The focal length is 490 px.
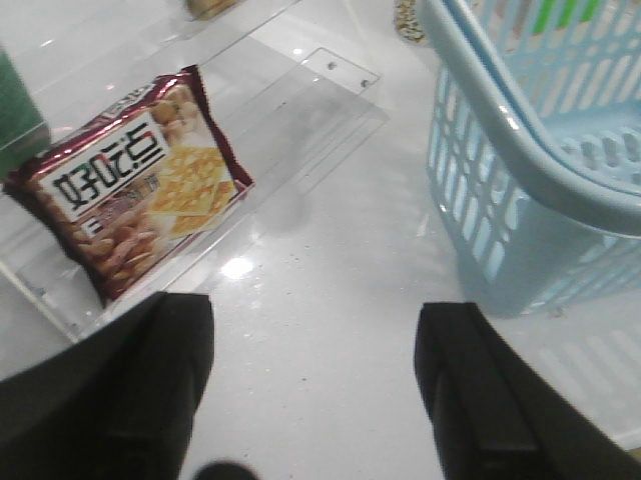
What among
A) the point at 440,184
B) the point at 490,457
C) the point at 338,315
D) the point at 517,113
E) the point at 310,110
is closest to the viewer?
the point at 490,457

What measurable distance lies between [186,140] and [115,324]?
28.1 cm

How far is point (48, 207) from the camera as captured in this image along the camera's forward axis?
1.002 ft

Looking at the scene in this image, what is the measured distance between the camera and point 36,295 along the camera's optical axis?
1.273 ft

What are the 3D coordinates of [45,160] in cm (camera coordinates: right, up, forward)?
(-16.8, 3.5, 30.1)

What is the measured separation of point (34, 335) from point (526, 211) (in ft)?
1.160

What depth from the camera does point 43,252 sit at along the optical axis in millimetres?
411

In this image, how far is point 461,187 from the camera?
1.192 feet

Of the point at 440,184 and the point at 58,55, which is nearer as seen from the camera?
the point at 440,184

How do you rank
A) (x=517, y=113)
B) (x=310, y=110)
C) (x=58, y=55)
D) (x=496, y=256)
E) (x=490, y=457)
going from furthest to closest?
1. (x=58, y=55)
2. (x=310, y=110)
3. (x=496, y=256)
4. (x=517, y=113)
5. (x=490, y=457)

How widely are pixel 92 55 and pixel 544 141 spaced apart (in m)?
0.512

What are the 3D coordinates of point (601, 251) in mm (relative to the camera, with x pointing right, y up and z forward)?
(154, -18, 272)

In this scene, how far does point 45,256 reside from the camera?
409 millimetres

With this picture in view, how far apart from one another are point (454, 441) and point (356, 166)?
389 millimetres

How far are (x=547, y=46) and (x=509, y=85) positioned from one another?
188mm

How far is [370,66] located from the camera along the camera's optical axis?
0.547m

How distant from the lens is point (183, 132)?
35.5 cm

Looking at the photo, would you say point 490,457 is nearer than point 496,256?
Yes

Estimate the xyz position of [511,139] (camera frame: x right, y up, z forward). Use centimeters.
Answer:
(8.8, 3.6, 22.9)

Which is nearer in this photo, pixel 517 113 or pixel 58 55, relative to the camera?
pixel 517 113

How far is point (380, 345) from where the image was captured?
1.187 ft

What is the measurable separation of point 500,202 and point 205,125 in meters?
0.215

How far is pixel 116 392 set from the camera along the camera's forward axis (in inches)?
3.24
